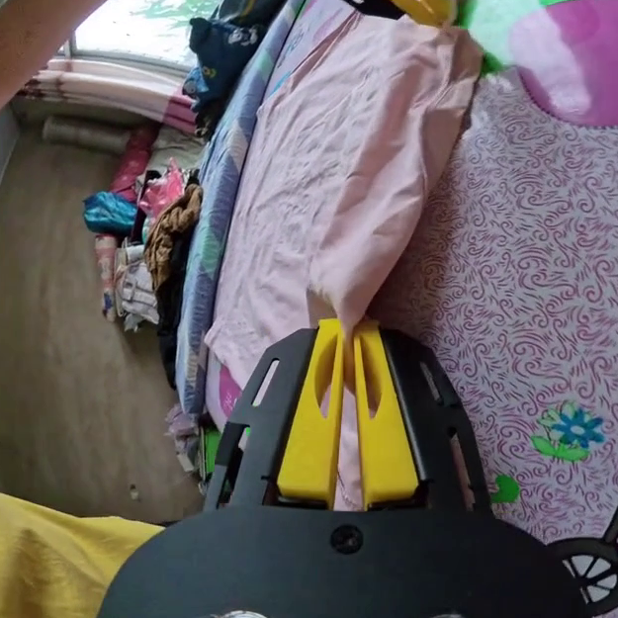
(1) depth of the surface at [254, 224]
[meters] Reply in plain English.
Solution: Looking through the camera, the surface at [254, 224] is about 0.59 meters away.
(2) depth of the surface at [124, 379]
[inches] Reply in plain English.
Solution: From the lens, the surface at [124, 379] is about 115 inches away.
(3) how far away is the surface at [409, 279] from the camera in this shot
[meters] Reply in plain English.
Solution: Seen from the camera, the surface at [409, 279] lies at a depth of 0.22 meters.
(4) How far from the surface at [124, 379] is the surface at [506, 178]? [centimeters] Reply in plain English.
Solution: The distance of the surface at [506, 178] from the surface at [124, 379] is about 378 centimeters.
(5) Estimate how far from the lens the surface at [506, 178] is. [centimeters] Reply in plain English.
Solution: The camera sees the surface at [506, 178] at a depth of 15 centimeters.
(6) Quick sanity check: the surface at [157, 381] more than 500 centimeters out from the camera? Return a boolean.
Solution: False
